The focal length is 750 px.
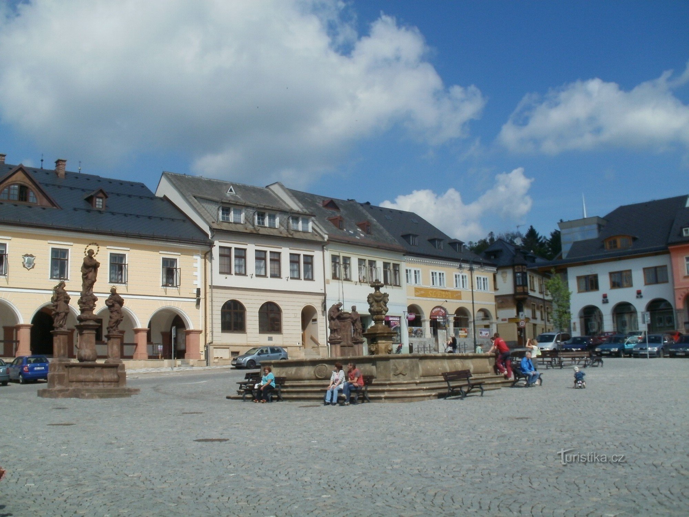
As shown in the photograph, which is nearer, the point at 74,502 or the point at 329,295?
the point at 74,502

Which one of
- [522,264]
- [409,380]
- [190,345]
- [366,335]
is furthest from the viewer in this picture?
[522,264]

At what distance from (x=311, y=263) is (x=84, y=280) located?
2837cm

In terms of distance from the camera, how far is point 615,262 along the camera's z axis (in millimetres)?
65250

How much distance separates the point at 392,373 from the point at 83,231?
27865 mm

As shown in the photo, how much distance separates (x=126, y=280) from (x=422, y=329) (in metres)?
24.9

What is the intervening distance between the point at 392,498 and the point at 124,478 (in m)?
3.72

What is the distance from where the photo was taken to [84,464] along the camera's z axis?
11.0 metres

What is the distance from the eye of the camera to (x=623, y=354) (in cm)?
4531

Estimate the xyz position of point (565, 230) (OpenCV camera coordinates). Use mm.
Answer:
(22631, -2844, 77125)

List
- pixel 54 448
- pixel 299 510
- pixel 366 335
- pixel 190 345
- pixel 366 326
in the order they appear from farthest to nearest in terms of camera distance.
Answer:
pixel 366 326 → pixel 190 345 → pixel 366 335 → pixel 54 448 → pixel 299 510

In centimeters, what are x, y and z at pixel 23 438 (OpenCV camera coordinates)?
(-584, 327, 1367)

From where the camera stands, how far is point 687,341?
142 feet

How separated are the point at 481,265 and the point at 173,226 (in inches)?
1167

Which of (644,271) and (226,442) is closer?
(226,442)

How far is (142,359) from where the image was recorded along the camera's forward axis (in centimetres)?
4359

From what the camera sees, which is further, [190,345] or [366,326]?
[366,326]

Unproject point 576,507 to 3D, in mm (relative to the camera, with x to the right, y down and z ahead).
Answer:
(2431, 2608, 7867)

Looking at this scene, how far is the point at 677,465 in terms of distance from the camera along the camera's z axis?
9.68m

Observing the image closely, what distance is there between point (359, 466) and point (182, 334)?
1519 inches

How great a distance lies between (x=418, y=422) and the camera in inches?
601

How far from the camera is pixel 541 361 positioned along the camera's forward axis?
3597cm

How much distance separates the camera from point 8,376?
33.4 m
